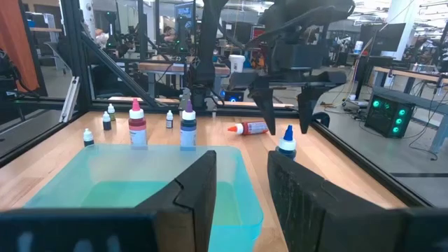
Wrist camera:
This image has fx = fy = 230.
1. Panning which way, left or right, would bring the teal bin located at [115, 173] through the centre of the view before it exits?
left
2. Taking the gripper as zero, is the blue bottle located at [285, 148]'s sideways error toward the camera's right or left?
right
